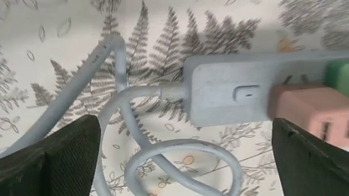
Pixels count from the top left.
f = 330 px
Should you shift left or right to be lined up with the pink adapter near (321, 114)? Right
What's the remaining forward stroke to the pink adapter near (321, 114)? 0.8 inches
